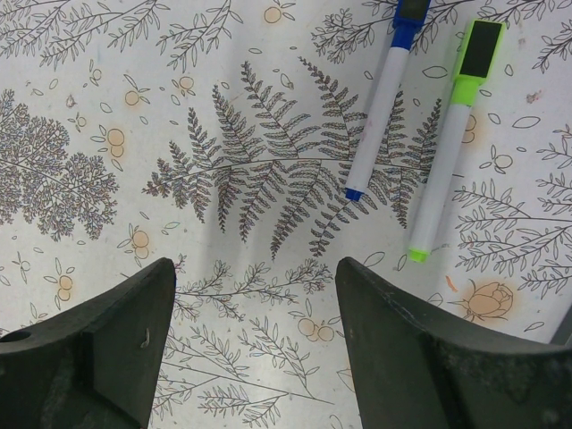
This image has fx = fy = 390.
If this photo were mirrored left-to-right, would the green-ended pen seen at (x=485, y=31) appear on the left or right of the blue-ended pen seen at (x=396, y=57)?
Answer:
left
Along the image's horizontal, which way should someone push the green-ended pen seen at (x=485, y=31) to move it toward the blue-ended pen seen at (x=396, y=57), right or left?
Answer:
left
